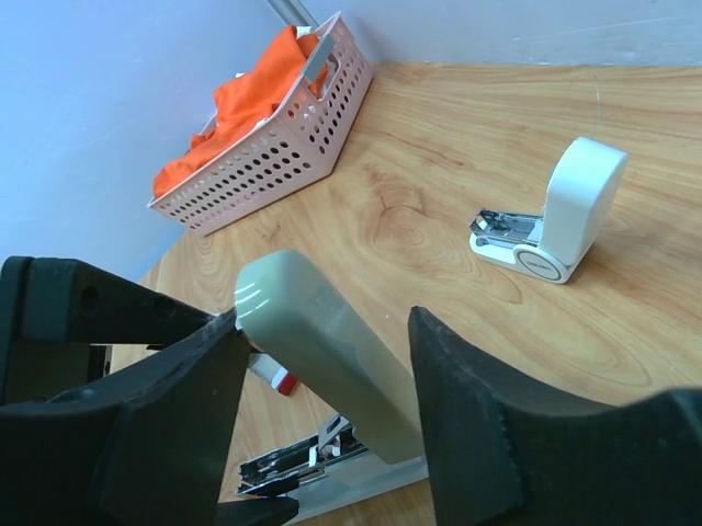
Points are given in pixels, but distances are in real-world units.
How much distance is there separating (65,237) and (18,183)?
99mm

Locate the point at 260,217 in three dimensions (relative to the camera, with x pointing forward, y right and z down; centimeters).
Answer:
(50.4, -10.3, -5.0)

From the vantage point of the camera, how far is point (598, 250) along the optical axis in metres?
0.188

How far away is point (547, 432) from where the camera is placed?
0.154 ft

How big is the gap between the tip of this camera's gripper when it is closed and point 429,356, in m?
0.047

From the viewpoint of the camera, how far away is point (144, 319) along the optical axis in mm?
138

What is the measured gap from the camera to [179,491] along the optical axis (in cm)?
8.4

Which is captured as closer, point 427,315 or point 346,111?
point 427,315

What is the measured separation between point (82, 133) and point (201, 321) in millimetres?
615

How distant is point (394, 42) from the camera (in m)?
0.481

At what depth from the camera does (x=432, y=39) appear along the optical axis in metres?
0.409

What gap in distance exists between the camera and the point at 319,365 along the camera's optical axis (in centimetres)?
12.4

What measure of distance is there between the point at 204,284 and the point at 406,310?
1.036 feet

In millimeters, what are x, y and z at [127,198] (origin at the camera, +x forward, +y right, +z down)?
(686, -356, -99)

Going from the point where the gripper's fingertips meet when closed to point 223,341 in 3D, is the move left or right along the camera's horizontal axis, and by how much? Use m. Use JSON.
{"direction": "left", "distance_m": 0.027}

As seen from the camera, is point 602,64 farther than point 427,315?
Yes

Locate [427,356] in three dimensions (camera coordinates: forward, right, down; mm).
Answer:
(113, 21, 26)

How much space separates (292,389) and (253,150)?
0.255 metres

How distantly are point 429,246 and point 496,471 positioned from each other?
0.691 ft

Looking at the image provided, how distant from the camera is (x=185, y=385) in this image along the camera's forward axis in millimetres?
87

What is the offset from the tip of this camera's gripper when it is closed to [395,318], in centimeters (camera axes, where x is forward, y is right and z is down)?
(9.9, 3.4, 1.4)

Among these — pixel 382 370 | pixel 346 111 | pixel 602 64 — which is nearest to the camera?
pixel 382 370

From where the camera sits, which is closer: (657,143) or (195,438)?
(195,438)

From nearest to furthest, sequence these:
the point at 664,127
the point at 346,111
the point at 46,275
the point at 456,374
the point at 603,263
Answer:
the point at 456,374 → the point at 46,275 → the point at 603,263 → the point at 664,127 → the point at 346,111

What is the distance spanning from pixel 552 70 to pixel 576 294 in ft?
0.616

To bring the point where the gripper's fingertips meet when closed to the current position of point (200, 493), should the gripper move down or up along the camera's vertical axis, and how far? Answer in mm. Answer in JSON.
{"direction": "down", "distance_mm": 34}

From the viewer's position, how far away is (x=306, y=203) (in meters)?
0.438
